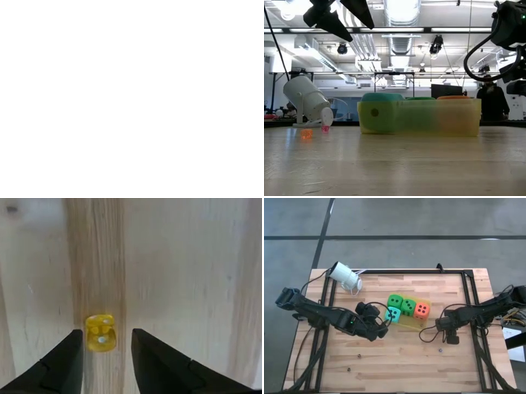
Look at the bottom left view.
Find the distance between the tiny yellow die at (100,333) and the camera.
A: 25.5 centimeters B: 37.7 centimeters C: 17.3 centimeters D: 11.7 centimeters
D: 11.7 centimeters
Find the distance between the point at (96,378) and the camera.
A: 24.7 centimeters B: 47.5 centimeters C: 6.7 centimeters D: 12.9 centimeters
D: 12.9 centimeters
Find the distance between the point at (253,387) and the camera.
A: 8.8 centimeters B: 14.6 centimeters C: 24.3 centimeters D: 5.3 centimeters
B: 14.6 centimeters
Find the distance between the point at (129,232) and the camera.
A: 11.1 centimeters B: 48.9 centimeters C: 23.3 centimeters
A: 11.1 centimeters
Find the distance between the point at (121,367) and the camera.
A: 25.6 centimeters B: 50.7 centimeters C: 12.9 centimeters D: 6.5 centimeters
C: 12.9 centimeters
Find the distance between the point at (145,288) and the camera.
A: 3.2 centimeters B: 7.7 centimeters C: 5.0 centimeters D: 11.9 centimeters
D: 11.9 centimeters
